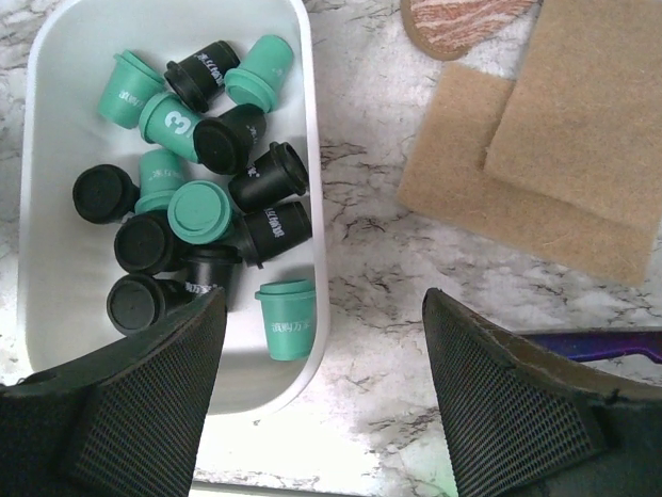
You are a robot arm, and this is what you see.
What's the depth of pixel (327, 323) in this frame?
approximately 19.9 cm
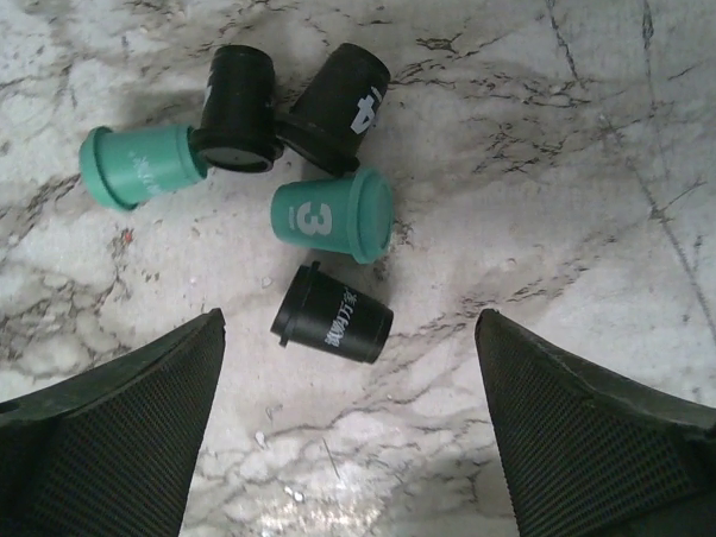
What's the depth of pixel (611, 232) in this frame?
approximately 18.3 cm
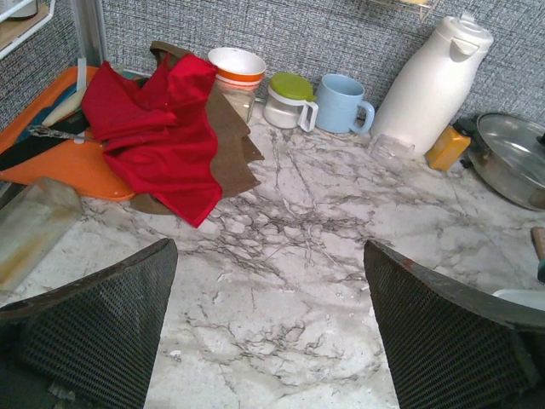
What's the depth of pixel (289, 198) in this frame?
approximately 54.8 cm
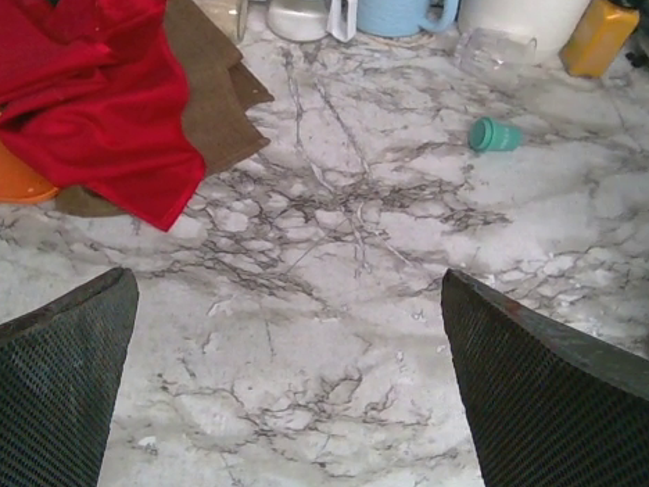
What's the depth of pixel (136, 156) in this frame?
approximately 45.9 cm
